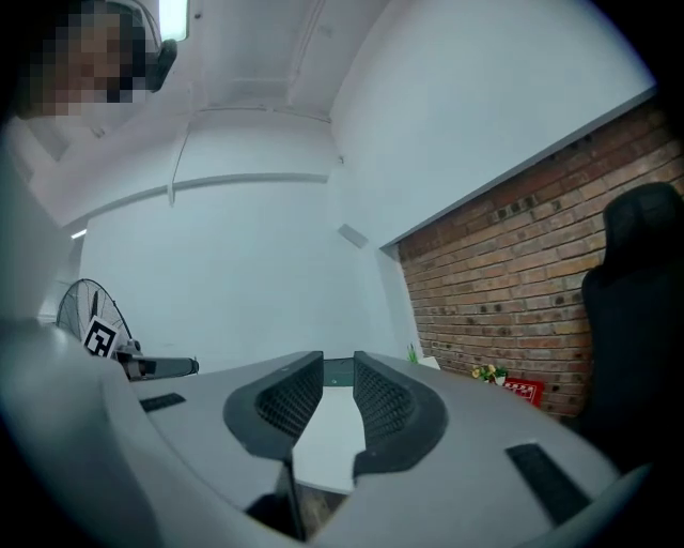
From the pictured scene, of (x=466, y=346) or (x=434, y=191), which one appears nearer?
(x=434, y=191)

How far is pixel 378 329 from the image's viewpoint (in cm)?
121.9

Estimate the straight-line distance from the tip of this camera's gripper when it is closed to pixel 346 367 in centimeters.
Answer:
75.6

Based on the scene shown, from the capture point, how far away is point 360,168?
1224 millimetres

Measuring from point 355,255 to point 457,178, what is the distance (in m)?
0.893

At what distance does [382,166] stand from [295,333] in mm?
1290

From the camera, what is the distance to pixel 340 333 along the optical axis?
1.121 metres

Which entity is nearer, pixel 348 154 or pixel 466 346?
pixel 466 346

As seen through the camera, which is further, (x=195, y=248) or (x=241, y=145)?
(x=241, y=145)

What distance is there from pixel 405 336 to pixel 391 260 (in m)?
0.593

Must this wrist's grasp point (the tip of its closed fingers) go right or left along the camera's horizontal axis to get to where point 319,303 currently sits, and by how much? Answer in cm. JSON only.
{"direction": "left", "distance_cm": 14.7}

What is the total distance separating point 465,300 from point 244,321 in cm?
133.9

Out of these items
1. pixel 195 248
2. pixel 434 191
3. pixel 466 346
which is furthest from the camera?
pixel 195 248

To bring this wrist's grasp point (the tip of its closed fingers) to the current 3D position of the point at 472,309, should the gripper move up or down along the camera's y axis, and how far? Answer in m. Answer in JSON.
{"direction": "down", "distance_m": 0.158}

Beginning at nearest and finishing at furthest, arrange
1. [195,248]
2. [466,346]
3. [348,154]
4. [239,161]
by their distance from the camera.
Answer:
[466,346]
[195,248]
[239,161]
[348,154]

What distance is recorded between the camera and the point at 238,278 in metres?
0.960

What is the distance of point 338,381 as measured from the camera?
2.278 ft

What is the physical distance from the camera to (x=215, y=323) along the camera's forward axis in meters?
0.843

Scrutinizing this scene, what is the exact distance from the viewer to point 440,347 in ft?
3.157

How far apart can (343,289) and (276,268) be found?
0.509 metres

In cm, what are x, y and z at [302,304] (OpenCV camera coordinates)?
(-25.9, 21.9, 107.7)

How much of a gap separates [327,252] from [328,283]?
24.2 centimetres

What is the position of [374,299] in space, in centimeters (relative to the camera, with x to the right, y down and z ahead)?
(26.2, 20.9, 124.0)

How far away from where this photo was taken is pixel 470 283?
2.487 ft

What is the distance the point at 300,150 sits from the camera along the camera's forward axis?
4.286 feet

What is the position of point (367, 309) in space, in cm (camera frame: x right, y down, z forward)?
(20.4, 29.3, 123.9)

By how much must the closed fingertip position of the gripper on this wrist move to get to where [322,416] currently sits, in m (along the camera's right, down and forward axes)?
(-0.063, 0.484, 0.377)
